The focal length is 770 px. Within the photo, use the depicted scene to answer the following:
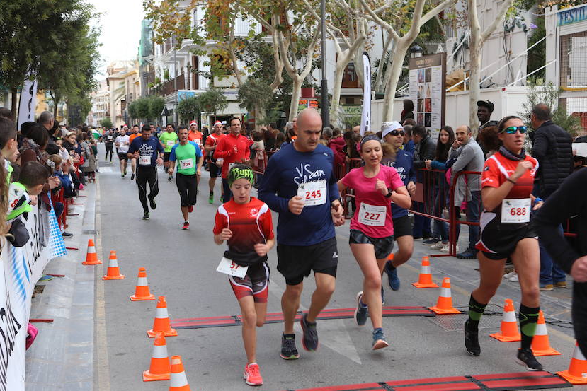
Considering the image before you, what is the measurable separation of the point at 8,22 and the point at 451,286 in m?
14.2

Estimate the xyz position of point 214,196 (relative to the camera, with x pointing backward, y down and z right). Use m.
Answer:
(-20.51, 0.02, -2.11)

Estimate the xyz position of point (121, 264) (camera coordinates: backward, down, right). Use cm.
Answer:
(-1054, 96, -237)

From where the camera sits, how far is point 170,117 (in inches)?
2934

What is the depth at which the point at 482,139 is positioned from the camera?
6.67m

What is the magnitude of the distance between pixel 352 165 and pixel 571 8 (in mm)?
11863

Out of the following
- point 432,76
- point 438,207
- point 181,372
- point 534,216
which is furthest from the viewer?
point 432,76

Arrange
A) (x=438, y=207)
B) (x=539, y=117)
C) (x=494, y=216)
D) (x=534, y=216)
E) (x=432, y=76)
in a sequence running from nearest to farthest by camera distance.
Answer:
(x=534, y=216) → (x=494, y=216) → (x=539, y=117) → (x=438, y=207) → (x=432, y=76)

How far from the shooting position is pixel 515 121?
5.74 metres

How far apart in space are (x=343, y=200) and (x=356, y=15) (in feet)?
26.2

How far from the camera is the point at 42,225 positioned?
28.2ft

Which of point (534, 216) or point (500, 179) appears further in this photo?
point (500, 179)

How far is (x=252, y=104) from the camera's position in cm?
3670

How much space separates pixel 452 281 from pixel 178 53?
5640cm

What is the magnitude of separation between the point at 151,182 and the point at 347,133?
13.4 feet

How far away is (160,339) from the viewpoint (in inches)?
220

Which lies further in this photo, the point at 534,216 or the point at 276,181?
the point at 276,181

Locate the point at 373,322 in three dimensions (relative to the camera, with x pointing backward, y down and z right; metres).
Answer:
(-6.12, 1.01, 0.64)

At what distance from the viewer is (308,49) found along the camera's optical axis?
30.9 m

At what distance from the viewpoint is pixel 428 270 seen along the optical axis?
29.4 ft

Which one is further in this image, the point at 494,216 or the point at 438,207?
the point at 438,207

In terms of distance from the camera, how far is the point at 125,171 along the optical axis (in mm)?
28406

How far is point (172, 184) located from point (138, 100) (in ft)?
187
